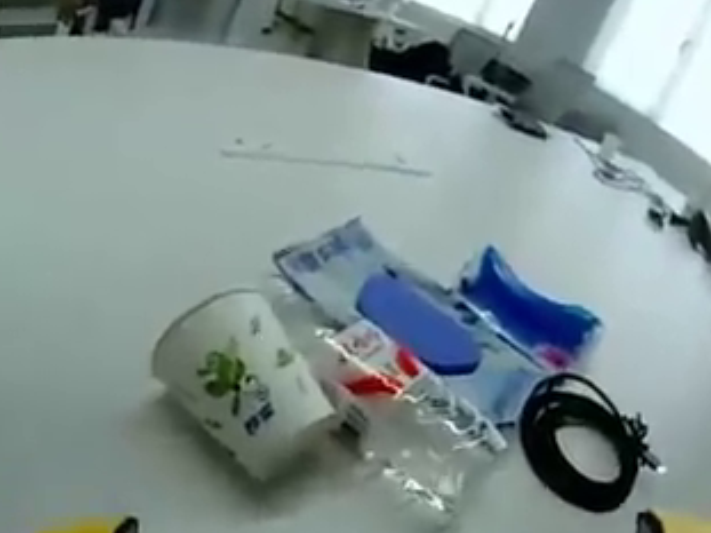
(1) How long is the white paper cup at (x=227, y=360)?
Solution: 8.6 cm
